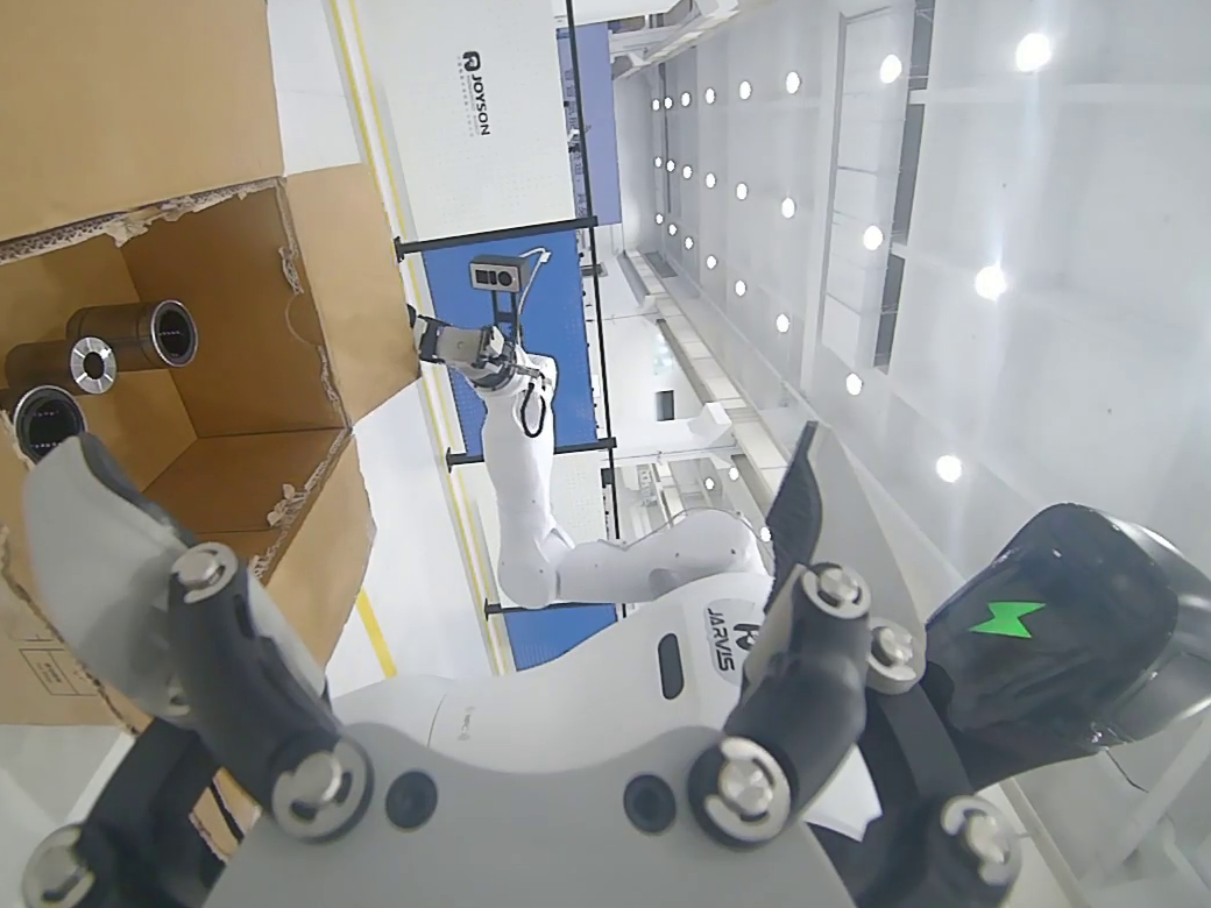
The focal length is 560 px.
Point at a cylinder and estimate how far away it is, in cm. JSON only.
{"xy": [150, 335], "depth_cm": 38.8}
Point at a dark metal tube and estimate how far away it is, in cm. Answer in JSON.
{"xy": [47, 417], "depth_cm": 30.3}
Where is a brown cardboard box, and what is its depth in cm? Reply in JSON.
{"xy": [72, 105], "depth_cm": 21.7}
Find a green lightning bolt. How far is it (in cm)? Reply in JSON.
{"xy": [1004, 622], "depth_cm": 44.8}
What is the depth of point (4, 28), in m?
0.18
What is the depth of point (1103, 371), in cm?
386.1
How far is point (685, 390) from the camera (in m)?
7.90
